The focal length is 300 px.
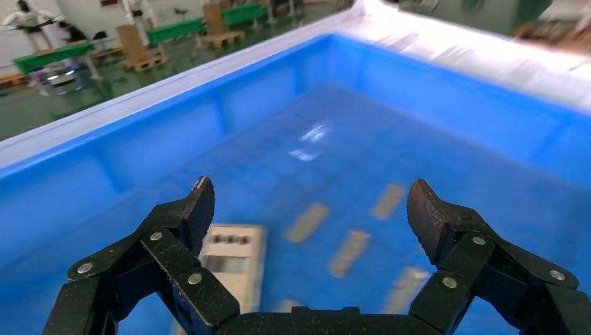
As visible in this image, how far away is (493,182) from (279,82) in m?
0.279

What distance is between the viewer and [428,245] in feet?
0.433

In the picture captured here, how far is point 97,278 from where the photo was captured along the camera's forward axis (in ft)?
0.288

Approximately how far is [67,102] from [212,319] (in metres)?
3.615

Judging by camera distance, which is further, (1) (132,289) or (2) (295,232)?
(2) (295,232)

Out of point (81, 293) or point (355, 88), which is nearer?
point (81, 293)

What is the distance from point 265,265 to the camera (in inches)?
9.66

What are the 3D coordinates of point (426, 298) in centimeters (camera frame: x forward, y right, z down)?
(7.9, 3.4, 3.3)

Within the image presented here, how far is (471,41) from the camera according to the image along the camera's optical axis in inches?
18.73

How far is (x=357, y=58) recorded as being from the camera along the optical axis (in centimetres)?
42.7

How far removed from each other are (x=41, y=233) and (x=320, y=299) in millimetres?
250

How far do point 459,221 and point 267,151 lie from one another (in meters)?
0.262

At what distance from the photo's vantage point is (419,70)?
364 mm

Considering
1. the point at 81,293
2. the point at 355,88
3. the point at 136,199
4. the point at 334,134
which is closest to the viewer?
the point at 81,293

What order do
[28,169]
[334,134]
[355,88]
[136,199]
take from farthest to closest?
[355,88], [334,134], [136,199], [28,169]

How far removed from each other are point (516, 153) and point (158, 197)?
36.8 centimetres

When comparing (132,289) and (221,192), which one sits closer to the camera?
(132,289)

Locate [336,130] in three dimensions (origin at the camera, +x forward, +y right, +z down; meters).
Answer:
(0.393, 0.053, -0.053)

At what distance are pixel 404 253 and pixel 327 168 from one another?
0.124 meters

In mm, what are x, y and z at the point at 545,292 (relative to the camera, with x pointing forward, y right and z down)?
(87, 72, 35)

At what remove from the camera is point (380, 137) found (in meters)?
0.382

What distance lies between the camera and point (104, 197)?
29.5cm

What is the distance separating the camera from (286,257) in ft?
0.822
